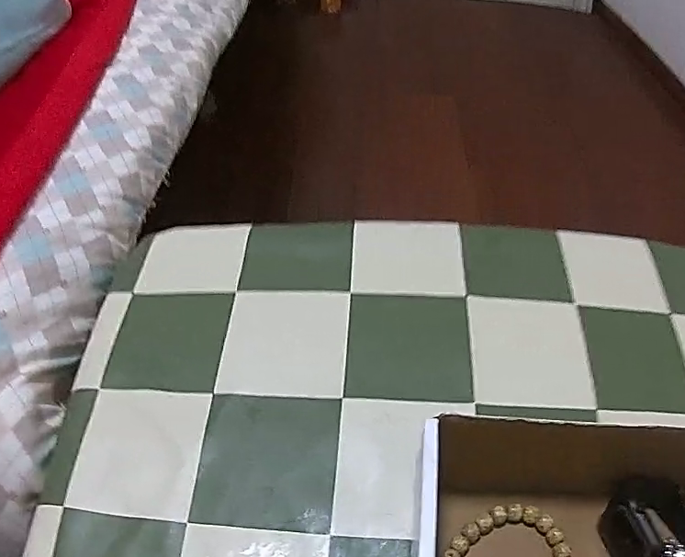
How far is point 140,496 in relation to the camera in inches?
10.90

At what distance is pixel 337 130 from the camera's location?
52.83 inches

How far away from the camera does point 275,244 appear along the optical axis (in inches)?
16.09

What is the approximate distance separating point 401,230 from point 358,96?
3.726 ft

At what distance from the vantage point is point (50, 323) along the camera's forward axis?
381mm

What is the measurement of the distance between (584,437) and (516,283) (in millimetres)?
161

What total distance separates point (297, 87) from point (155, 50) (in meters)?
0.88

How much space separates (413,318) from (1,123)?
0.47 metres

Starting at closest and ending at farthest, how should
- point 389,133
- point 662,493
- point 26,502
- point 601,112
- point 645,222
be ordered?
point 662,493
point 26,502
point 645,222
point 389,133
point 601,112

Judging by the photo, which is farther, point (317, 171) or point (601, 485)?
point (317, 171)

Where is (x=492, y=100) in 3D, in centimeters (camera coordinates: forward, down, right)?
(143.8, -49.3, 40.5)

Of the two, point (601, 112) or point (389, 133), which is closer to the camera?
point (389, 133)

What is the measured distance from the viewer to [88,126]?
0.53m

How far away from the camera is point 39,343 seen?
36.6cm

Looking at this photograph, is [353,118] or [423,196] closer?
[423,196]

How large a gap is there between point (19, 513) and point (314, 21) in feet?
6.33

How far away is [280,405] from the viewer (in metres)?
0.32

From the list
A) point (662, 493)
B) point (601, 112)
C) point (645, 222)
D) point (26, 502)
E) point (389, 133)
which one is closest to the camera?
point (662, 493)

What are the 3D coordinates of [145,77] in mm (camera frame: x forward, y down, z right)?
(626, -254, -227)

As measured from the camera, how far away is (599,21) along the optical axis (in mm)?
1976

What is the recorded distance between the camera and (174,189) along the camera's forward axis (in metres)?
1.22

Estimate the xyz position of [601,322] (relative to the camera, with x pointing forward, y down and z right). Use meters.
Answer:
(0.350, 0.021, 0.174)

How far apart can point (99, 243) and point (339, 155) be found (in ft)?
2.85
